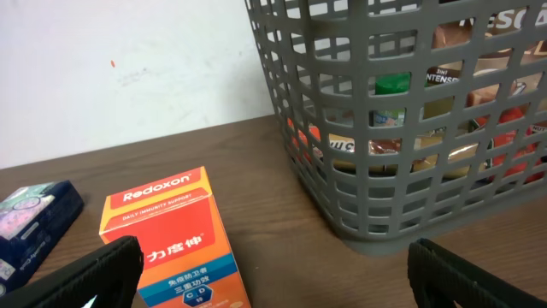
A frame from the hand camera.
Horizontally, the orange box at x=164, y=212 is offset from the gripper to the left.
Along where the gripper points, the separation between its tips and the orange box is 64 millimeters.
The arm's lateral step to align the jaws with the basket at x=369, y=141 is 65 millimeters to the right.
The forward offset of the basket from the gripper's fingertips along the approach axis is 103 millimeters.
